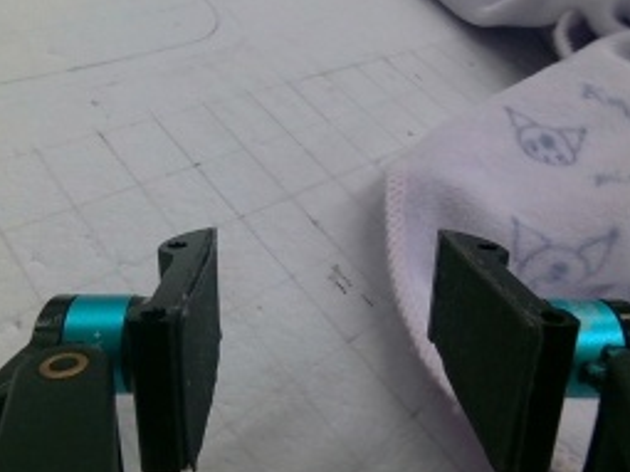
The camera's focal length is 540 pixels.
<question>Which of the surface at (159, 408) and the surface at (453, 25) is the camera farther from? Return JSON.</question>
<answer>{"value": "surface at (453, 25)"}</answer>
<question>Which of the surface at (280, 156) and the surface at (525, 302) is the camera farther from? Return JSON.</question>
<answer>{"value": "surface at (280, 156)"}</answer>
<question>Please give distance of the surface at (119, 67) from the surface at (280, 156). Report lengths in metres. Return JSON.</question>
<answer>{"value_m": 0.065}</answer>
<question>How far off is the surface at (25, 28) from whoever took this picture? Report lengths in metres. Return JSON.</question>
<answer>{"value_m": 0.182}</answer>
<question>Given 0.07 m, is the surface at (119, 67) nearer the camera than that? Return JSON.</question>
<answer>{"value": false}</answer>
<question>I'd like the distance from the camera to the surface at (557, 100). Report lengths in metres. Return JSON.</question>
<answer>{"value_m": 0.199}</answer>
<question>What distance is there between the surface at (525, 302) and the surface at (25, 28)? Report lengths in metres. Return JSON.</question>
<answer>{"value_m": 0.187}</answer>
